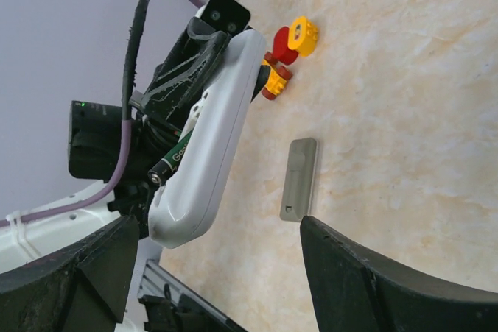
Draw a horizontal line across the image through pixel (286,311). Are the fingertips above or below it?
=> In the image, the fingertips are above pixel (286,311).
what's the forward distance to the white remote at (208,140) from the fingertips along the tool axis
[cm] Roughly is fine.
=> 3 cm along the approach axis.
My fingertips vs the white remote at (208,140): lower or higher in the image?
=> In the image, the fingertips appear lower than the white remote at (208,140).
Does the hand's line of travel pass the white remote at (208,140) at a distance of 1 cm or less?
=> No.
